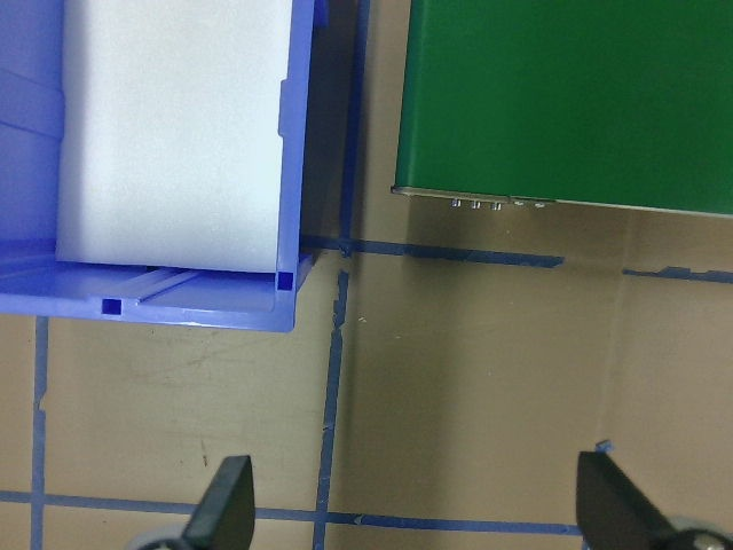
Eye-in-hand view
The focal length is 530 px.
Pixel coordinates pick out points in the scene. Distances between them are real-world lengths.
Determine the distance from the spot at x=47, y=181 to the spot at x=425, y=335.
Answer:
0.31m
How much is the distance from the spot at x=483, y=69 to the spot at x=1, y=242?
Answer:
0.33m
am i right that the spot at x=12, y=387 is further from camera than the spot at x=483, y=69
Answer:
yep
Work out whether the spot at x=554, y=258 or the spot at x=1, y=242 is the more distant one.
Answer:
the spot at x=554, y=258
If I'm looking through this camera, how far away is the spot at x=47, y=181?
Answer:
0.38m
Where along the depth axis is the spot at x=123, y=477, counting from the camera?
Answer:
0.45m
